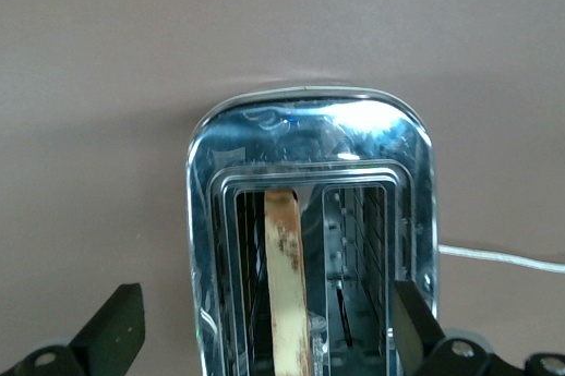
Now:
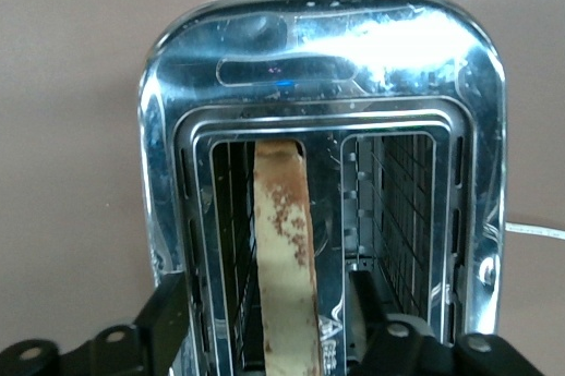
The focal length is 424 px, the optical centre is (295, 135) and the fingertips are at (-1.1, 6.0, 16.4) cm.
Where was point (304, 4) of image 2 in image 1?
[297, 102]
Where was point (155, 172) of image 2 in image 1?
[196, 211]
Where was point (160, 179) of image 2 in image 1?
[200, 215]
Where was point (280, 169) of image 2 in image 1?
[282, 209]
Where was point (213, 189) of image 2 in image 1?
[236, 222]
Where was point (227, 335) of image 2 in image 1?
[244, 328]
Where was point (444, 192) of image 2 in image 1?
[393, 225]
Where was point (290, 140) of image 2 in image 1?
[289, 189]
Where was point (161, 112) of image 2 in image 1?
[203, 171]
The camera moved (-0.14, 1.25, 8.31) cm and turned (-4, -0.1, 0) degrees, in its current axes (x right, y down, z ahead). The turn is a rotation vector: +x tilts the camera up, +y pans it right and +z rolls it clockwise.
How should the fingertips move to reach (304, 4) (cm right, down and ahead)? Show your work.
Same point in image 1: (297, 102)
Lens distortion: small
With the camera's turn undone = (297, 102) rotated by (4, 0.1, 0) degrees = (298, 72)
Shift in y = 72 - 4 = 68 px
Pixels from centre = 72 - 135 = -63 px
Depth = (focal length · move down - pixels from centre · move ahead) / shift = (424 · 1.25 - (-63) · 8.31) / 68 = (530 - (-523.53)) / 68 = 1053.53 / 68 = 15.5 cm
Right of the camera = (x - centre x) · depth / focal length = (304 - 295) · 15.5 / 424 = 0.3 cm
Down from the camera = (y - centre y) · depth / focal length = (4 - 135) · 15.5 / 424 = -4.8 cm
From the fingertips = (right, down, depth) - fingertips = (0.3, -4.8, 15.5) - (-1.1, 6.0, 16.4) = (1.4, -10.8, -0.9) cm
Between the fingers? no
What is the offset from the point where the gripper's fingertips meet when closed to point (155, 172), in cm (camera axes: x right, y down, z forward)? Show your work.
Same point in image 1: (196, 211)
Lens distortion: small
With the camera's turn undone = (196, 211) rotated by (4, 0.1, 0) degrees = (198, 181)
Shift in x = 198 - 155 = 43 px
Pixels from centre = 198 - 295 = -97 px
Depth = (focal length · move right - pixels from centre · move ahead) / shift = (424 · (-0.14) - (-97) · 8.31) / 43 = (-59.36 - (-806.07)) / 43 = 746.71 / 43 = 17.4 cm
Right of the camera = (x - centre x) · depth / focal length = (155 - 295) · 17.4 / 424 = -5.7 cm
Down from the camera = (y - centre y) · depth / focal length = (172 - 135) · 17.4 / 424 = 1.5 cm
From the fingertips = (right, down, depth) - fingertips = (-5.7, 1.5, 17.4) - (-1.1, 6.0, 16.4) = (-4.6, -4.5, 1.0) cm
Between the fingers? no
